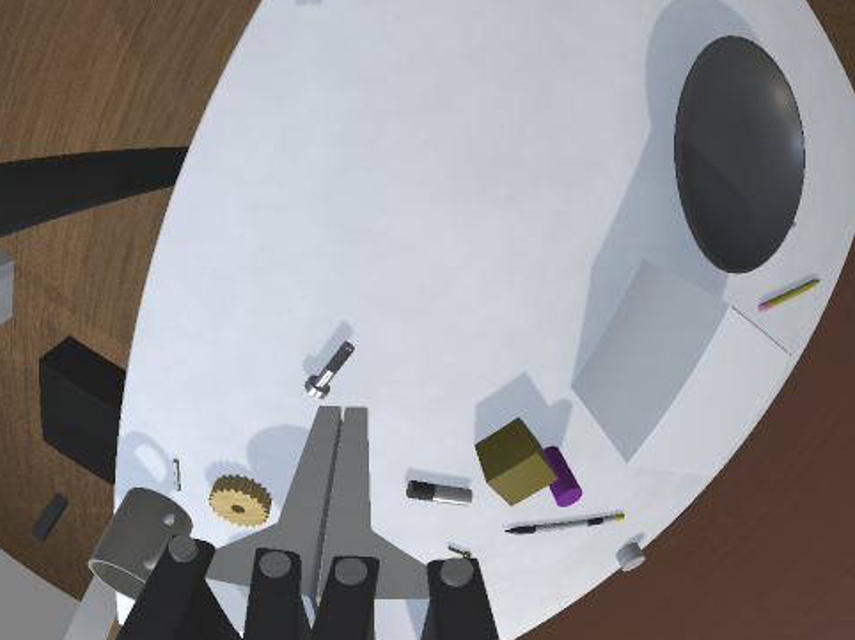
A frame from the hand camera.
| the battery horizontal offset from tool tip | 5.0cm to the right |
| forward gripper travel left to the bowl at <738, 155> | 13.3cm |
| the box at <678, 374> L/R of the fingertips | right |
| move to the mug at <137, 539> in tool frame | 19.0cm to the left, then 19.8cm down, then 8.0cm forward |
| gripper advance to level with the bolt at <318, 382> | 12.4cm |
